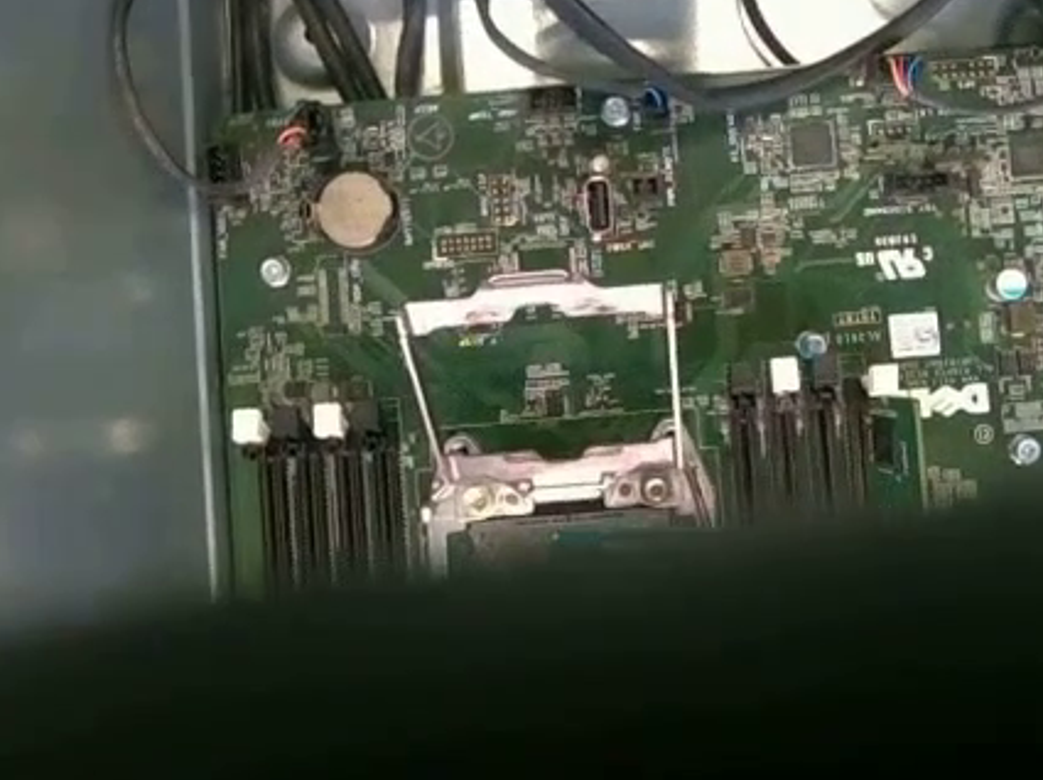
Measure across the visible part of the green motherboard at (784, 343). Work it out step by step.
True span ~ 10.6 cm
Endpoints: (763, 113), (801, 516)
Span in pixels = sqrt((801 - 763)**2 + (516 - 113)**2) = 405 px
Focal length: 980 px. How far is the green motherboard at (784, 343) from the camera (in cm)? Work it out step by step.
Depth = focal length * true span / span in pixels = 980 * 10.6 / 405 = 25.6 cm
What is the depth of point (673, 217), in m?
0.26
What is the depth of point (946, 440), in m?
0.26
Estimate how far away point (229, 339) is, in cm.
26.0
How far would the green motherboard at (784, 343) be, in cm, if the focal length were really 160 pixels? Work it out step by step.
Depth = focal length * true span / span in pixels = 160 * 10.6 / 405 = 4.2 cm
